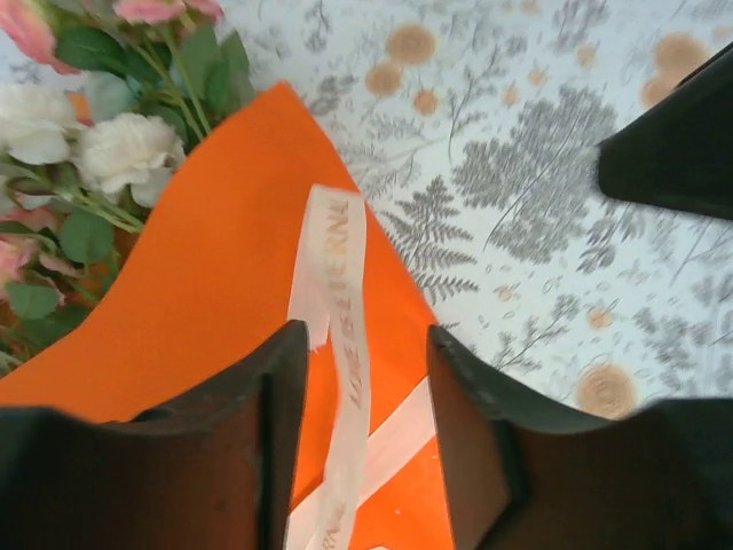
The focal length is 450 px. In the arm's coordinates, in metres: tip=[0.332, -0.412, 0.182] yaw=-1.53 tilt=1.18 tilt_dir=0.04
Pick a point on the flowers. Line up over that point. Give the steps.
Flowers: at (120, 149)
Spot straight below the gripper: (366, 363)
Error right in the image ≈ -0.146 m
Error up in the image ≈ 0.123 m
Image right, in the arm's axes = (cos(yaw), sin(yaw)) = (cos(-1.53), sin(-1.53)) = (0.041, -0.999)
Image up, in the arm's axes = (-sin(yaw), cos(yaw)) = (0.999, 0.041)
Move = error right × image right + error up × image up = -0.146 × (0.041, -0.999) + 0.123 × (0.999, 0.041) = (0.117, 0.151) m
Goal = tip + move = (0.332, -0.412) + (0.117, 0.151) = (0.449, -0.261) m
Distance to move = √(0.117² + 0.151²) = 0.191 m
Already lined up (within 0.02 m)? 0.191 ≥ 0.02, so no
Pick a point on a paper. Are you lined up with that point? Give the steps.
Paper: at (218, 298)
Spot straight below the gripper: (366, 363)
Error right in the image ≈ -0.086 m
Error up in the image ≈ 0.039 m
Image right, in the arm's axes = (cos(yaw), sin(yaw)) = (cos(-1.53), sin(-1.53)) = (0.041, -0.999)
Image up, in the arm's axes = (-sin(yaw), cos(yaw)) = (0.999, 0.041)
Move = error right × image right + error up × image up = -0.086 × (0.041, -0.999) + 0.039 × (0.999, 0.041) = (0.035, 0.088) m
Goal = tip + move = (0.332, -0.412) + (0.035, 0.088) = (0.367, -0.324) m
Distance to move = √(0.035² + 0.088²) = 0.095 m
Lined up (within 0.02 m)? 0.095 ≥ 0.02, so no
